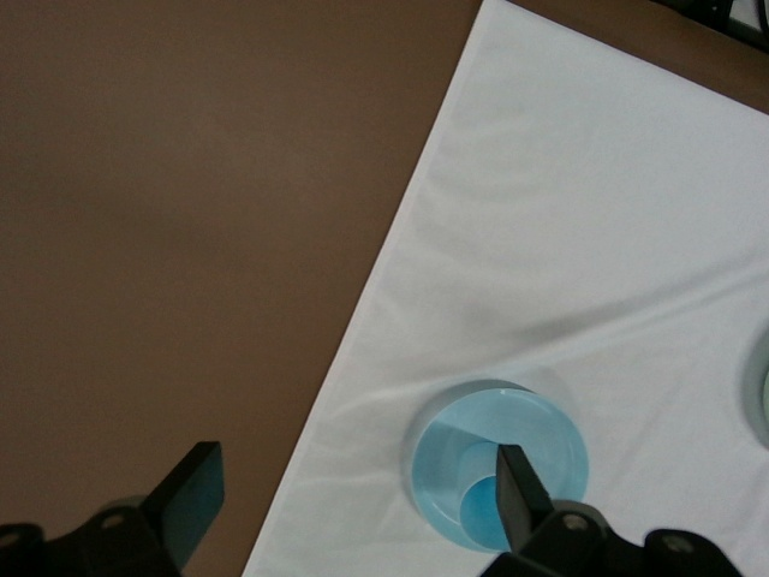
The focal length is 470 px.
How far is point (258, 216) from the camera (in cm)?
46.2
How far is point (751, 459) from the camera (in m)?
0.49
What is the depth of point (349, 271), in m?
0.47
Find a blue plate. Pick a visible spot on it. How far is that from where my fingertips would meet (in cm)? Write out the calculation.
Where the fingertips would meet: at (359, 469), depth ≈ 16.4 cm
Blue plate: at (481, 421), depth ≈ 48.2 cm
Forward = object depth − fingertip depth = 48.2 − 16.4 = 31.8 cm
Right of the fingertips ≈ 10.7 cm
Down from the fingertips ≈ 7.0 cm
Distance = √(forward² + right² + down²) = √(31.8² + 10.7² + 7.0²) = 34.3 cm
